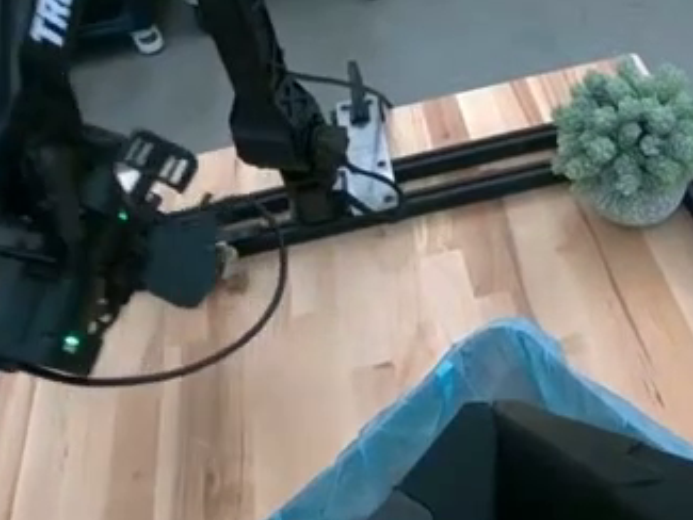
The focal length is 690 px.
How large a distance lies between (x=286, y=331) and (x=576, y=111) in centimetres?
34.4

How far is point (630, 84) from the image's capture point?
0.597 meters

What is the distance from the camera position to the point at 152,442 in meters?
0.639

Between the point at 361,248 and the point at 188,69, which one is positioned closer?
the point at 361,248

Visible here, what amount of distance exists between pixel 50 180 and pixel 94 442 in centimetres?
34.0

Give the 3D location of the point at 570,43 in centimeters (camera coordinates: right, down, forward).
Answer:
(69.5, -66.8, 211.3)

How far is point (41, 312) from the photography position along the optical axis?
42.3 centimetres

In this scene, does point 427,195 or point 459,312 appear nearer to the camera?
point 459,312

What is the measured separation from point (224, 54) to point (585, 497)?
55.8cm

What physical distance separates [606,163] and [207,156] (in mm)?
498

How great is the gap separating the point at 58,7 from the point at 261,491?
0.385 meters

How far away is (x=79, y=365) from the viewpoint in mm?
438

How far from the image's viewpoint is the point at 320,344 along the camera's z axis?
0.664 m

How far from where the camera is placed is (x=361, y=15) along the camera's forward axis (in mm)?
2439

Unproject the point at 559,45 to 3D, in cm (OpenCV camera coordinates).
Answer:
(66.2, -66.1, 211.6)

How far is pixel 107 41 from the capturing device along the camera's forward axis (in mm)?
2593

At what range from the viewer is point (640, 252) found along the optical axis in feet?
2.107

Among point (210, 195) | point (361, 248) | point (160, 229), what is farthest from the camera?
point (210, 195)

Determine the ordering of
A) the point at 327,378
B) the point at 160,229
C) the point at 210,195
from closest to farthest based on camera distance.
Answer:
the point at 160,229
the point at 327,378
the point at 210,195

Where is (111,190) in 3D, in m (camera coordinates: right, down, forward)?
(-0.140, -0.041, 0.438)

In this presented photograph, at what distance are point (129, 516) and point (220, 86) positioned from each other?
6.231ft

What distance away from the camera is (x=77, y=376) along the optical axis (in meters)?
0.440

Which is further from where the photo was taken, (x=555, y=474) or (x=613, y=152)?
(x=613, y=152)
